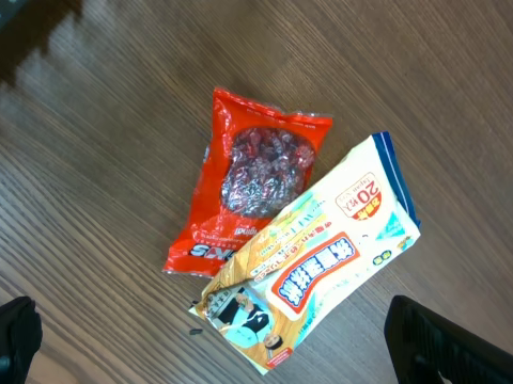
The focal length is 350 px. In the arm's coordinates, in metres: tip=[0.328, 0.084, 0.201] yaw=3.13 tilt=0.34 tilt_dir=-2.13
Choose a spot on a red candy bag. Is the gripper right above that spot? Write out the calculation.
Red candy bag: pixel (266, 142)
Spot straight below the gripper: (167, 191)
Offset right in the picture: about 0.077 m
Offset up in the picture: about 0.043 m
Picture right, in the arm's axes = (cos(yaw), sin(yaw)) = (cos(3.13), sin(3.13)) = (-1.000, 0.012)
Picture up, in the arm's axes = (-sin(yaw), cos(yaw)) = (-0.012, -1.000)
Move = offset right * picture right + offset up * picture up = 0.077 * (-1.000, 0.012) + 0.043 * (-0.012, -1.000) = (-0.078, -0.042) m
Target = tip + move = (0.328, 0.084) + (-0.078, -0.042) = (0.250, 0.042) m
Length of the move = sqrt((-0.078)^2 + (-0.042)^2) = 0.089 m
Lined up (within 0.02 m)? 0.089 >= 0.02, so no
